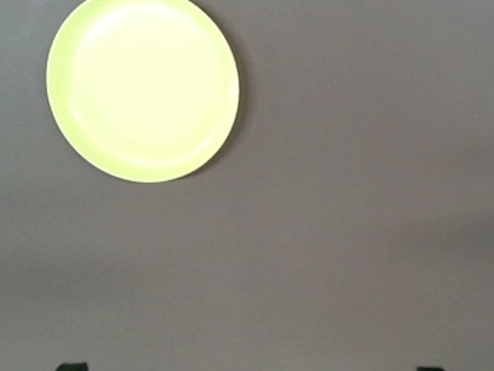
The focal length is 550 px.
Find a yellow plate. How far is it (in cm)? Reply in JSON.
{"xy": [143, 83], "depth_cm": 54.2}
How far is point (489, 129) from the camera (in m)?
0.541
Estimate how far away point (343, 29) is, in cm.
52.5
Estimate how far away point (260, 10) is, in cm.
52.5
